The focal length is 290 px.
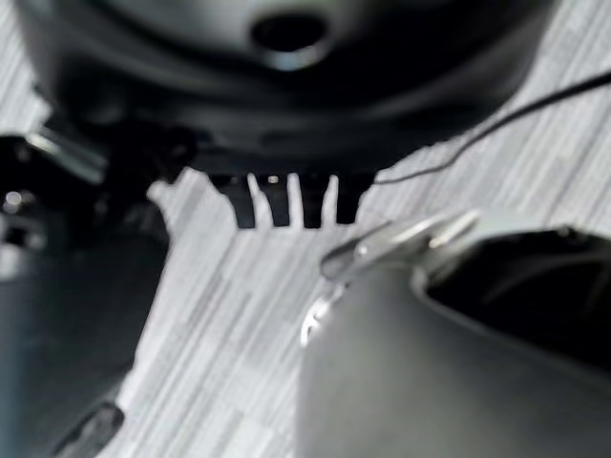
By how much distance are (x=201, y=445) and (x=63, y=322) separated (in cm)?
79.8

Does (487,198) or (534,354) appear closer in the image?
(534,354)

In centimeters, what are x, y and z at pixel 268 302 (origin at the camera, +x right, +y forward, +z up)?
(-7.9, 62.3, -13.9)

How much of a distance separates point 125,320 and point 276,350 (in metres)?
0.609

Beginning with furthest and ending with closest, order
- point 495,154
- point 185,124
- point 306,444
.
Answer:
point 495,154
point 306,444
point 185,124

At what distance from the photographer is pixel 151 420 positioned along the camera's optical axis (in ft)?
2.242

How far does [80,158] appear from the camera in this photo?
0.167 feet

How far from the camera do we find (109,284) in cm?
5.8

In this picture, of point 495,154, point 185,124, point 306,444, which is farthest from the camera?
point 495,154

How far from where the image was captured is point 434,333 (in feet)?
0.452

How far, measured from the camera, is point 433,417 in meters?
0.109

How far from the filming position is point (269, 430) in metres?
0.646

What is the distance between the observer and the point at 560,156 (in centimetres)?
58.0

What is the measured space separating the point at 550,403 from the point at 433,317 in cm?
8.3

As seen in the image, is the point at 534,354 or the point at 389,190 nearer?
the point at 534,354

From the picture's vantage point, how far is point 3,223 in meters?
0.047

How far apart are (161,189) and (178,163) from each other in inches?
25.28

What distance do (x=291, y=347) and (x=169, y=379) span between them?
301 millimetres

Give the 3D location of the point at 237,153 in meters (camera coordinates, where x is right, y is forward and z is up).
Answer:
(-0.016, 0.066, 0.020)

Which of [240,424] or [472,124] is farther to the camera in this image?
[240,424]

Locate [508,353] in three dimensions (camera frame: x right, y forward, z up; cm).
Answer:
(5.7, 8.0, -3.2)

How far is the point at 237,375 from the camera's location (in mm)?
644
